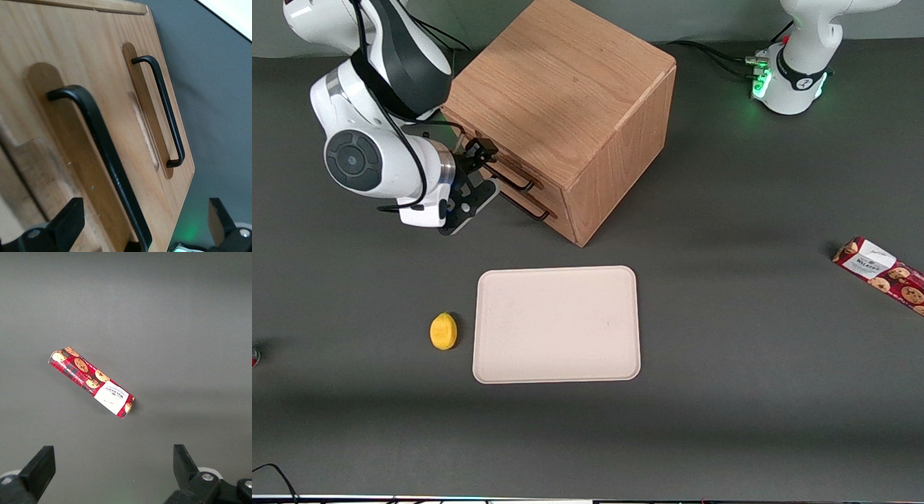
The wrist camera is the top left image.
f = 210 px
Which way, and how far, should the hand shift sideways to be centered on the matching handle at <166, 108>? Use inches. right 0.9in
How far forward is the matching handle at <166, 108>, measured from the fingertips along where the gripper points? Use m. 0.140m
